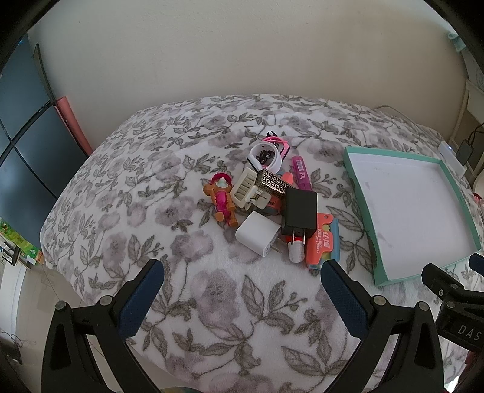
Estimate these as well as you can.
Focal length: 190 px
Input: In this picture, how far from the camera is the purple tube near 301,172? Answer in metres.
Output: About 0.281 metres.
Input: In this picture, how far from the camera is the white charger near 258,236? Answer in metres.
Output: About 0.215 metres.
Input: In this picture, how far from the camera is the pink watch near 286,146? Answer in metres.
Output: About 0.286 metres.
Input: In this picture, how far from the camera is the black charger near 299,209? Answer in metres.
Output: About 0.201 metres.
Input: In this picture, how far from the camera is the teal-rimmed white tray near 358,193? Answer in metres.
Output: About 0.233 metres.
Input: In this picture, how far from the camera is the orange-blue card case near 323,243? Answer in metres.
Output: About 0.199 metres.
